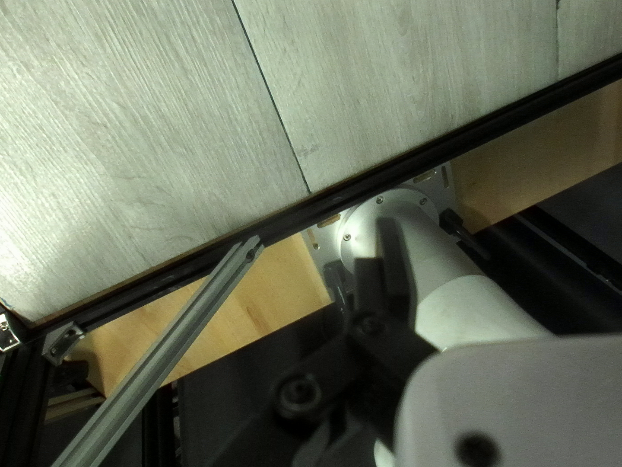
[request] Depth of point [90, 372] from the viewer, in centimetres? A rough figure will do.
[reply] Approximately 53 cm.
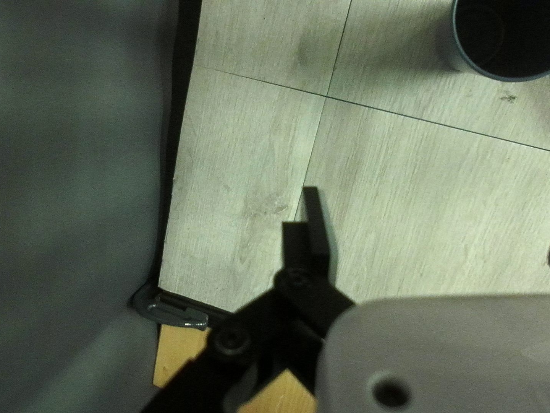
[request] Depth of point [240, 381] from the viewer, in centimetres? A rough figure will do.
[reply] Approximately 9 cm.
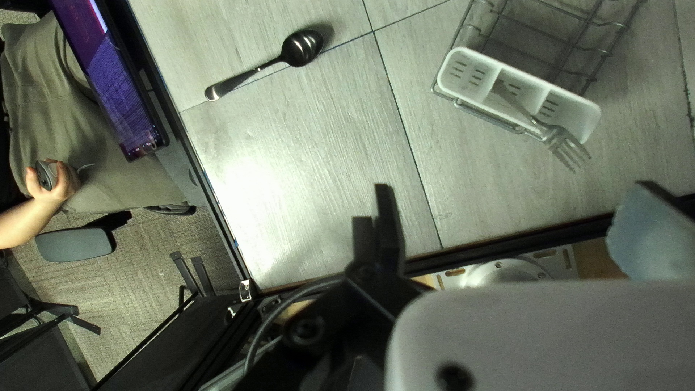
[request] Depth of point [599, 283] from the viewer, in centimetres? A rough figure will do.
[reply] Approximately 8 cm.
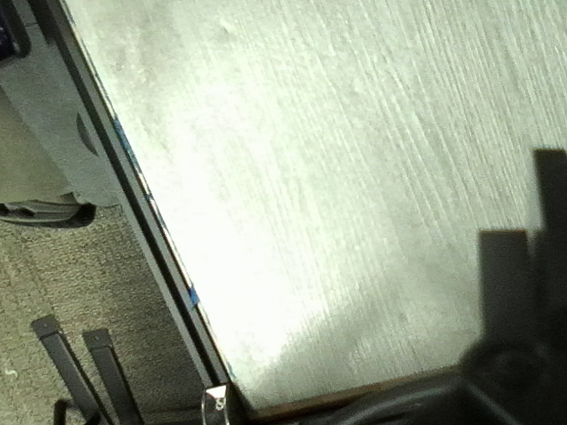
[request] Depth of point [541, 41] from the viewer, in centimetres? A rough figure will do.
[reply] Approximately 50 cm.
